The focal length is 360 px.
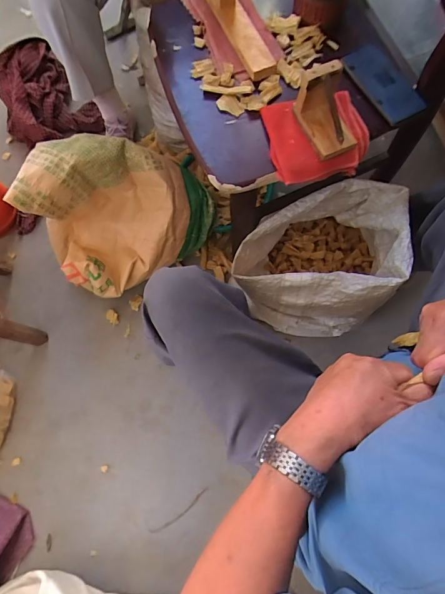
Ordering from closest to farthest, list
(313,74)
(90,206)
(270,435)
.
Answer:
(270,435) → (313,74) → (90,206)

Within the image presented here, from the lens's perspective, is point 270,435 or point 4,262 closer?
point 270,435

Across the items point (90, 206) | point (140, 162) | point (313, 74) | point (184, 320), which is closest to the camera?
point (184, 320)

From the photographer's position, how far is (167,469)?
88.5 centimetres

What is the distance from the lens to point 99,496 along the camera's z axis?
868mm

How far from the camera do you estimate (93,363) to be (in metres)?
0.94

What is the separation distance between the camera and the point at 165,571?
820 millimetres

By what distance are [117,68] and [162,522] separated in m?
1.37

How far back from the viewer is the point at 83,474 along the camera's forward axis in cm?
87.4

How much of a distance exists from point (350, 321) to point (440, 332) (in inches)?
17.15

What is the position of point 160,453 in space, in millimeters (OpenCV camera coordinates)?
(-154, 387, 895)

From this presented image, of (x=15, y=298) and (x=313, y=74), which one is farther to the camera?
(x=15, y=298)

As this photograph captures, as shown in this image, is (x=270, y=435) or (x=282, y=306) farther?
(x=282, y=306)

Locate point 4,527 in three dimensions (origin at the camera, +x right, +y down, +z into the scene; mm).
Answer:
(-492, 520, 815)

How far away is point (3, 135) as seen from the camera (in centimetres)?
113.9

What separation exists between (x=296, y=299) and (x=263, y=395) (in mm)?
265

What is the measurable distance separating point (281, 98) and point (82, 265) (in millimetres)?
538

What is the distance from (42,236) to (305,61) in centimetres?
81.1

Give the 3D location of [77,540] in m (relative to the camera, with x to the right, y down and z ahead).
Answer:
(-0.338, 0.569, 0.844)

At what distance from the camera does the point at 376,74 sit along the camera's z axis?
25.97 inches

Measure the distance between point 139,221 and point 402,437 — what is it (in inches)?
29.14

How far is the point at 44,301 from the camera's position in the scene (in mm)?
1058

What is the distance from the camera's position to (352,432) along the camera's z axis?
0.29m
